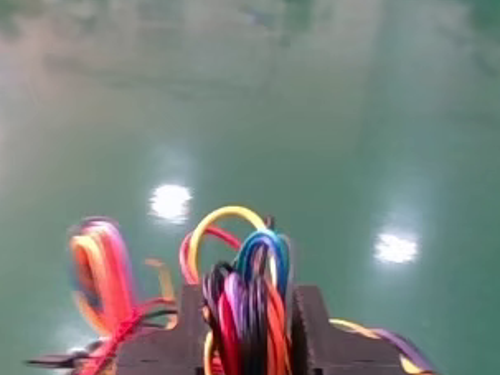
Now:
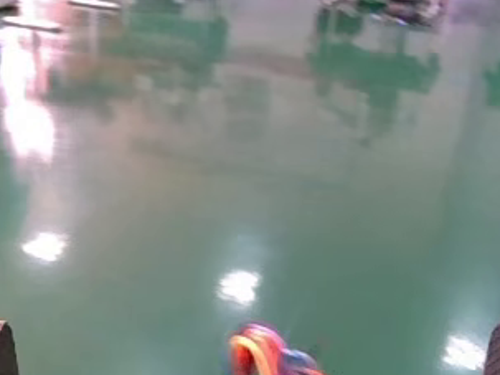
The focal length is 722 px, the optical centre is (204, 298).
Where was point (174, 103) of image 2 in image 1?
[83, 15]
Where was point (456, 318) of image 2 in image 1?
[382, 214]
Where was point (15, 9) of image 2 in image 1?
out of view
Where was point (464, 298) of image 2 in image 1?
[389, 193]
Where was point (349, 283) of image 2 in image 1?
[274, 188]
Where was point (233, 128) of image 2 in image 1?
[145, 36]
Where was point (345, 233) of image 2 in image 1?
[268, 138]
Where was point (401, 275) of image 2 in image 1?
[326, 176]
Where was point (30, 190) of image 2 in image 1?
out of view
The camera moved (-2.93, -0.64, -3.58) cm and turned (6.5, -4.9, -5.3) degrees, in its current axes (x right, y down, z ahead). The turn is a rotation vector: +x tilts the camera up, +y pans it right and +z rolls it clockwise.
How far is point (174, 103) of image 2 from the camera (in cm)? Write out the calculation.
Match in image 1: (83, 15)
Lens distortion: small
Without the rotation = (83, 15) rotated by (-6.5, 4.9, 5.3) degrees = (171, 101)
Disparity in x = 171 - 174 = -3 px, too small to triangulate
Depth by eye ~ 383.5 cm
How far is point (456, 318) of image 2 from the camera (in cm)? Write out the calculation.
Match in image 1: (382, 214)
Lens distortion: small
Without the rotation = (382, 214) rotated by (-6.5, 4.9, 5.3) degrees = (451, 315)
Disparity in x = 451 - 456 = -5 px, too small to triangulate
Depth by eye ~ 230.7 cm
